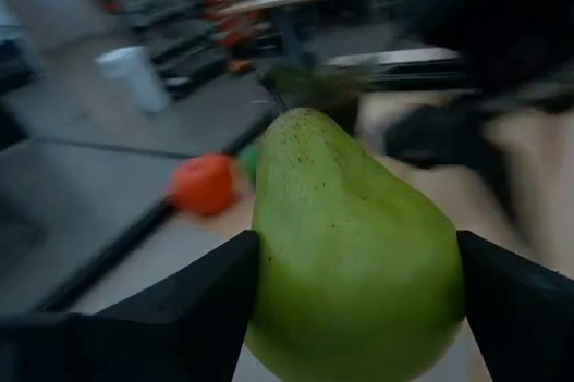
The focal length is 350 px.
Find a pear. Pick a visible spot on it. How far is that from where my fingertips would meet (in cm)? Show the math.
Where the fingertips would meet: at (360, 250), depth ≈ 11.0 cm
Pear: at (358, 315), depth ≈ 8.3 cm
Forward = object depth - fingertip depth = 8.3 - 11.0 = -2.7 cm
Right of the fingertips ≈ -0.3 cm
Down from the fingertips ≈ 1.1 cm
Straight-line distance = sqrt(forward^2 + right^2 + down^2) = sqrt((-2.7)^2 + (-0.3)^2 + 1.1^2) = 2.9 cm
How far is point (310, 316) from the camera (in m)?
0.085
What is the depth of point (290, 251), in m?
0.090
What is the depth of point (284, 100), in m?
0.433
